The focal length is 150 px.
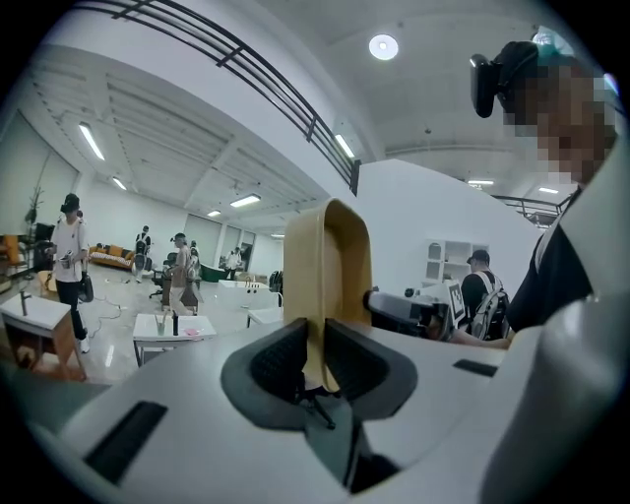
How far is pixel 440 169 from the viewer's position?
420.5 cm

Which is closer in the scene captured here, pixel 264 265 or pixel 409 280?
pixel 409 280

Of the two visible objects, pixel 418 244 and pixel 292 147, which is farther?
pixel 418 244

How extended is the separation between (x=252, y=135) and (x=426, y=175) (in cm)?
279.0

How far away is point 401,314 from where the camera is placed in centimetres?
16.1

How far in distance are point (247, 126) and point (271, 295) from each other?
415.5 cm

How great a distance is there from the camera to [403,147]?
417.9cm

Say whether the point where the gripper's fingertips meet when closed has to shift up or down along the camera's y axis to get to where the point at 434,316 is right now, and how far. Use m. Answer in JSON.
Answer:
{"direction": "down", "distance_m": 0.036}

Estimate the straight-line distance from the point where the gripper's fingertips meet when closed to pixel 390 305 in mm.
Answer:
104

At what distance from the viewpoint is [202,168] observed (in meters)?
2.164

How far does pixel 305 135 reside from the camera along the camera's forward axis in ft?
6.148

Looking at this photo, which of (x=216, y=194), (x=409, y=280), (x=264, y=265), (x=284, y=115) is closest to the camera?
(x=284, y=115)

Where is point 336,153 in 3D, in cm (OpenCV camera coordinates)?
(42.6, -183.6, 254.6)

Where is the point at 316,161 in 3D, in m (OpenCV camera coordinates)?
(0.035, -1.191, 1.866)

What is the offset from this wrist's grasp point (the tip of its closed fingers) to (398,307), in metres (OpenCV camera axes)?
(0.097, 0.020, 0.054)

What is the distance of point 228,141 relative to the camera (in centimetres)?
150.4

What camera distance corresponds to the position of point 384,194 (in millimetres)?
2574

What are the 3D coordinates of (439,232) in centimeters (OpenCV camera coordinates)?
(190.2, -24.2, 185.6)

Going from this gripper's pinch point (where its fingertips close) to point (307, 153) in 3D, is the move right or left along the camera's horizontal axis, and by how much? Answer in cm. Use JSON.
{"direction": "left", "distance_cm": 8.8}

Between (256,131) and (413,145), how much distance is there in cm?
540.6

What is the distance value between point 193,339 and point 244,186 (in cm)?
288.3

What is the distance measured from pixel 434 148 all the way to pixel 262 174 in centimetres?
557.8

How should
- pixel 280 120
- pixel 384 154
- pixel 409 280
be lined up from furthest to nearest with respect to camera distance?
pixel 384 154, pixel 409 280, pixel 280 120

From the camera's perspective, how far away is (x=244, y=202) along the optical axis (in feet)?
9.282

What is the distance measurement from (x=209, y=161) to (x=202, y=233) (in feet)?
13.186

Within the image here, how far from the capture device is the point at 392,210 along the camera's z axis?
2.409m

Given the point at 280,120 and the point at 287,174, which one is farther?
the point at 287,174
